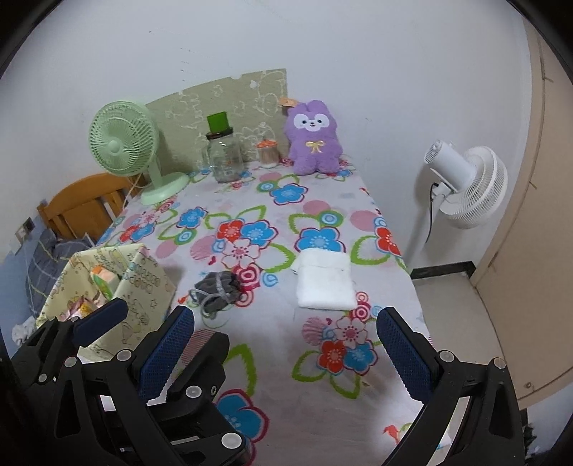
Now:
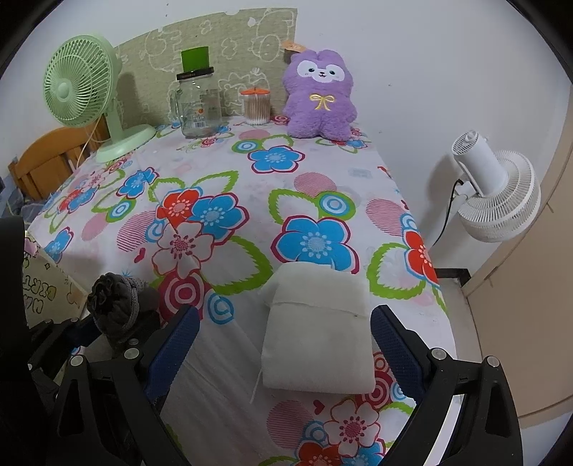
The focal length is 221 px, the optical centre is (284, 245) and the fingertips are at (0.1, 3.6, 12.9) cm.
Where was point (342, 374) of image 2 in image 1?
[338, 297]
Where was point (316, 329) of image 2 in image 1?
[322, 277]
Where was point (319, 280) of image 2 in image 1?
[322, 255]
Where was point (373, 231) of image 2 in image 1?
[354, 230]
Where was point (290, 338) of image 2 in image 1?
[309, 281]
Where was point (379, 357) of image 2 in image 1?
[361, 294]
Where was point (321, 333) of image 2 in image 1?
[324, 279]
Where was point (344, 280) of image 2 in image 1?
[336, 254]
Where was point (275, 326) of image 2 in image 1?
[301, 276]
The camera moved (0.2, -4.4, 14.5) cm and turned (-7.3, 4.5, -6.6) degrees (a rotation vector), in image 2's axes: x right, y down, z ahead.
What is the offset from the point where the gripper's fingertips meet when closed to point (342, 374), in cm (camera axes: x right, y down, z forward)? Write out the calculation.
In image 1: (338, 297)
Lens distortion: too large to triangulate
Depth by eye ≈ 11.3 cm
Right of the camera ≈ 3.5 cm
Down from the camera ≈ 7.8 cm
Offset = (right, down, depth) - fingertips = (3.5, 7.8, 11.3) - (0.1, 3.6, 12.9) = (3.4, 4.2, -1.6) cm
Between the fingers? no
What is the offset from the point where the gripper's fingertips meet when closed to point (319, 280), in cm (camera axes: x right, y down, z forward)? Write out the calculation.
In image 1: (322, 255)
Lens distortion: small
Corrected for the turn = (322, 255) rotated by (7.3, -4.5, 6.6) degrees = (305, 230)
Shift in y = 230 - 280 = -50 px
Pixels from centre = 230 - 245 = -15 px
Depth = (focal length × move down - pixels from centre × move ahead) / shift = (221 × (-4.4) - (-15) × 14.5) / (-50) = (-972.4 - (-217.5)) / (-50) = -754.9 / (-50) = 15.1 cm
Right of the camera = (x - centre x) × depth / focal length = (319 - 284) × 15.1 / 221 = 2.4 cm
Down from the camera = (y - centre y) × depth / focal length = (280 - 245) × 15.1 / 221 = 2.4 cm
Offset = (right, down, depth) - fingertips = (2.4, 2.4, 15.1) - (0.1, 3.6, 12.9) = (2.3, -1.2, 2.2) cm
Between the fingers? no
